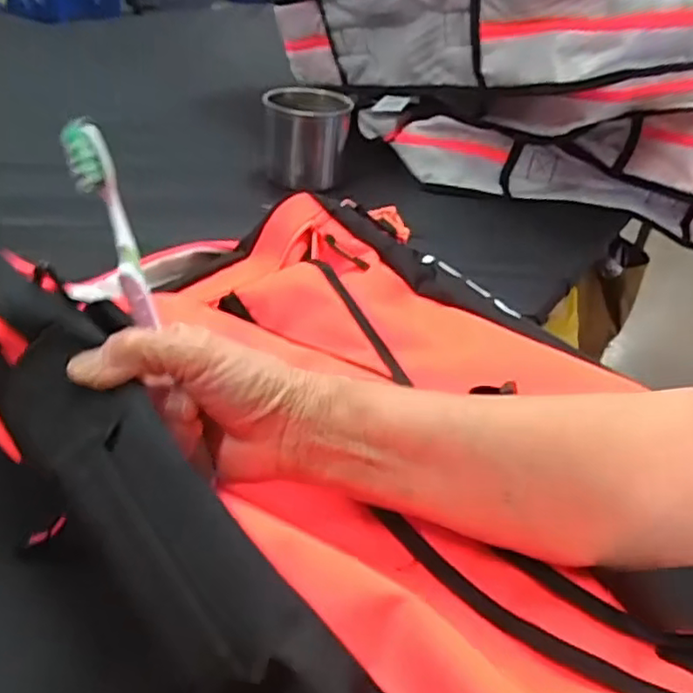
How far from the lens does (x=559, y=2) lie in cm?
62.9

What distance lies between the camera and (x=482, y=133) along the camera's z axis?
79.3 centimetres

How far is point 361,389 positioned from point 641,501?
0.454 feet

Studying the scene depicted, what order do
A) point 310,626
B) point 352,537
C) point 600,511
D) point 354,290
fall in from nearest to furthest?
point 310,626 → point 600,511 → point 352,537 → point 354,290

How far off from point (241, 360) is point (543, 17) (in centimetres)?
52.6

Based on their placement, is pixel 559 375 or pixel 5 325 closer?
pixel 5 325

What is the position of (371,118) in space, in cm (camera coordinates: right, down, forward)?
(3.2, -29.3, 85.1)

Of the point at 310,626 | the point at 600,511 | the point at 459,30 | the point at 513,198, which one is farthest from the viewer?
the point at 513,198

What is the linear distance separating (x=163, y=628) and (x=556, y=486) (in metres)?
0.18

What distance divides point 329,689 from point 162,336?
0.16 m

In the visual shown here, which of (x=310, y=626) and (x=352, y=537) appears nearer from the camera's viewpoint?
(x=310, y=626)

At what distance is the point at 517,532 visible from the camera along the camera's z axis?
0.31 meters

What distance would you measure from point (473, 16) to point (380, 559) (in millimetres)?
593

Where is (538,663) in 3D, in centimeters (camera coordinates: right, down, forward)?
(8.8, 14.6, 30.5)

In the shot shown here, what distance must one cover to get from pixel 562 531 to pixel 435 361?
0.695ft

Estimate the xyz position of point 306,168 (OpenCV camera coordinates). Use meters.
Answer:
(-0.046, -0.204, 0.760)

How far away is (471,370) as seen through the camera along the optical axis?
490 millimetres

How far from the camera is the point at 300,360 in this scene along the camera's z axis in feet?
1.41

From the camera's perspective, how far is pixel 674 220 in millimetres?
848

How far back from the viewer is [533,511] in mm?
306

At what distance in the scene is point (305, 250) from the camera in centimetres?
55.3

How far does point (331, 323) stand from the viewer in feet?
1.47

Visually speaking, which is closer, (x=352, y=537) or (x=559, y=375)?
(x=352, y=537)
